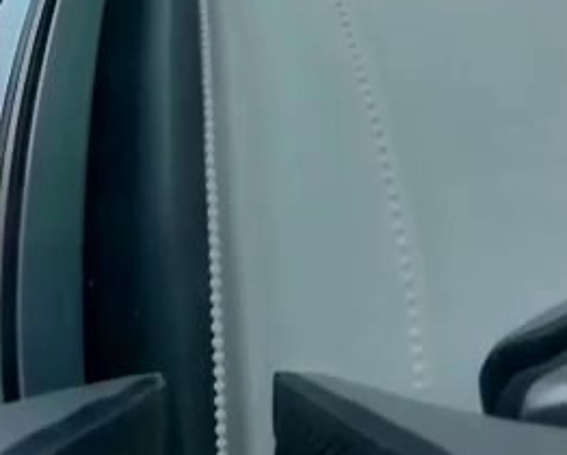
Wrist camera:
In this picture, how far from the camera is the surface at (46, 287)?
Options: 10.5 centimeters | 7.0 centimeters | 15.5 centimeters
10.5 centimeters
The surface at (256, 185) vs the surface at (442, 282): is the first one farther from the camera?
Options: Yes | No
Yes
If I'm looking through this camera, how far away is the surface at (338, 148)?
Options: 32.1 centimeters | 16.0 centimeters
16.0 centimeters
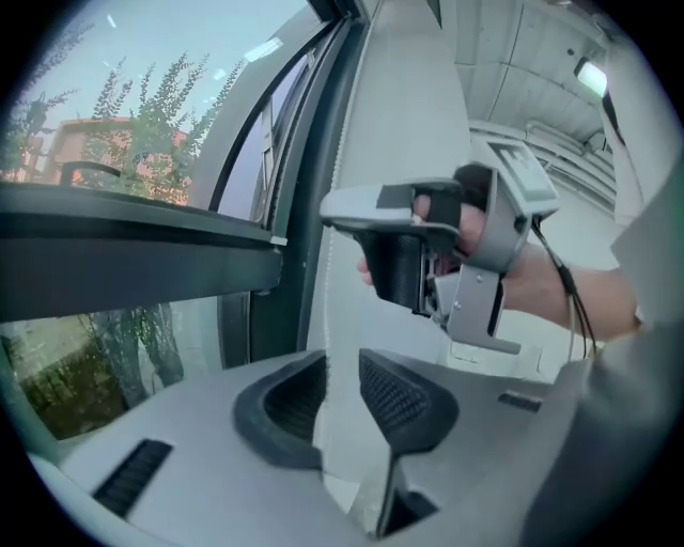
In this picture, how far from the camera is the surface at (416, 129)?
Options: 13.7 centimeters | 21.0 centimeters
21.0 centimeters
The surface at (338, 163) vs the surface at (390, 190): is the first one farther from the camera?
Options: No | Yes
Yes
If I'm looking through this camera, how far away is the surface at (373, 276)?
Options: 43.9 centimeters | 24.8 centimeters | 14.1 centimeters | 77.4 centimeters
14.1 centimeters
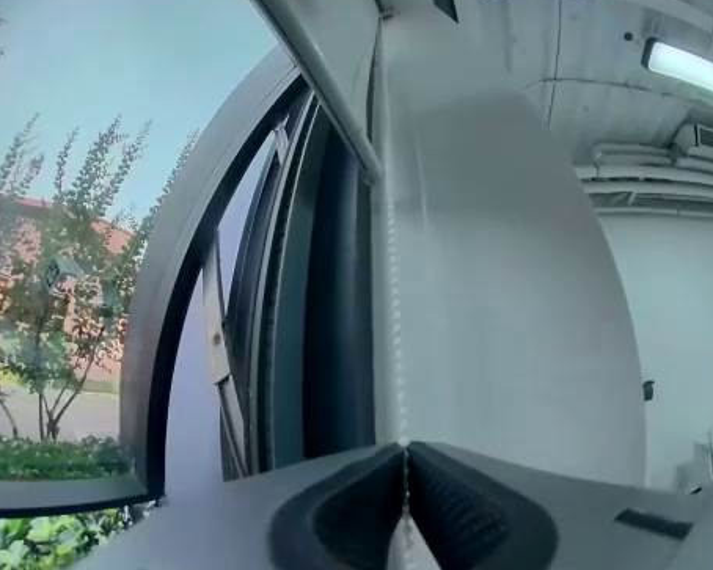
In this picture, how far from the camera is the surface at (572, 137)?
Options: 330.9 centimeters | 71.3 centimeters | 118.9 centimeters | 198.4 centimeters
118.9 centimeters
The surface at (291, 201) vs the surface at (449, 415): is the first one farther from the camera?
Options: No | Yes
Yes
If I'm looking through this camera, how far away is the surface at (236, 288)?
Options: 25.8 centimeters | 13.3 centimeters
25.8 centimeters
